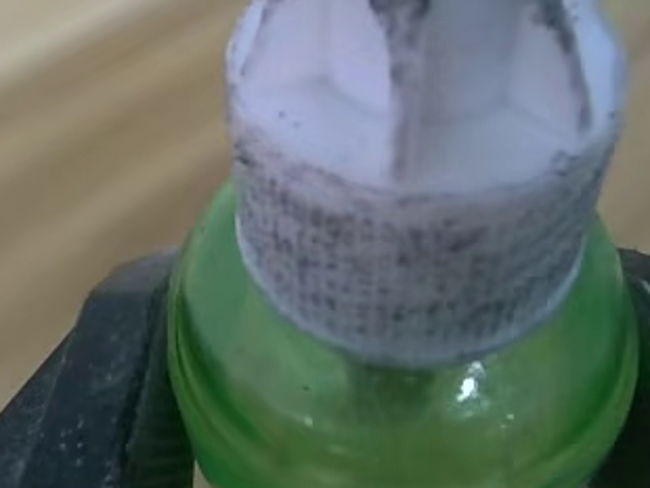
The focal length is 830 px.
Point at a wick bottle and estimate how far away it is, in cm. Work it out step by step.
Location: (403, 350)
Opposite edges: (233, 157), (609, 157)
Size in pixels = 609 − 233 = 376 px
Real size ≈ 2.5 cm
Distance = focal length × real size / size in pixels = 830 × 2.5 / 376 = 5.5 cm
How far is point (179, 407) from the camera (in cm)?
7.2
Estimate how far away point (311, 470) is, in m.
0.064
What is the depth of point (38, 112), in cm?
16.7
